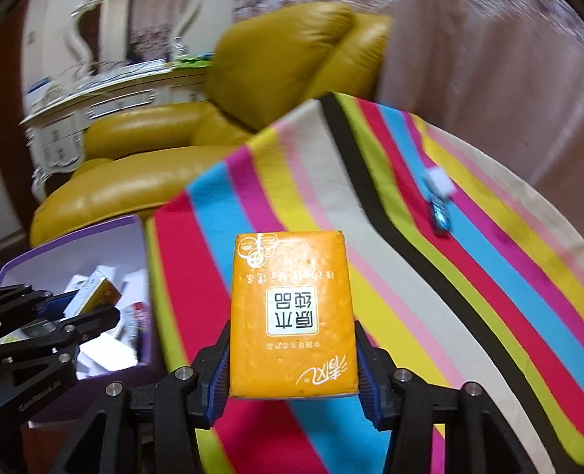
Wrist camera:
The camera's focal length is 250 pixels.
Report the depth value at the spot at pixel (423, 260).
13.0in
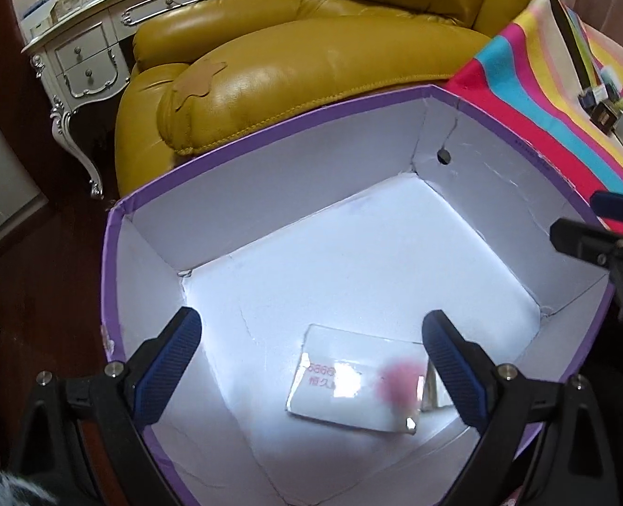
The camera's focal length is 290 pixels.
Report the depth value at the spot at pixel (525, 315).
8.6in
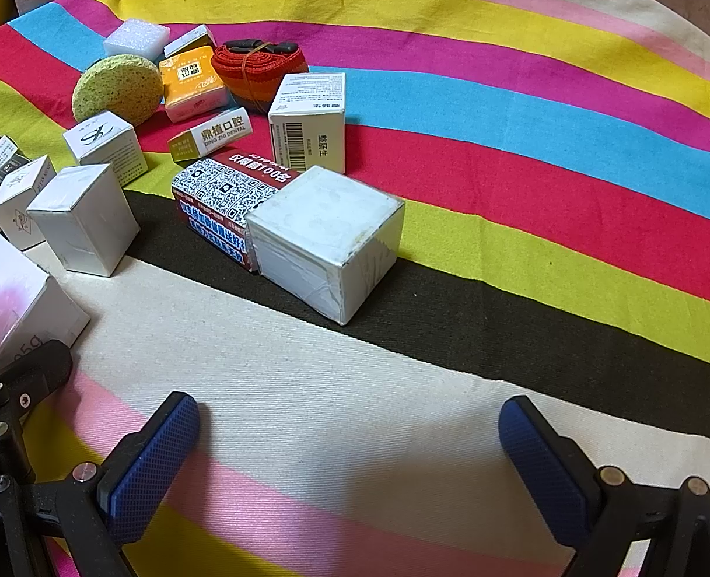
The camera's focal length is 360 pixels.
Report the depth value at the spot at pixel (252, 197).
5.0in
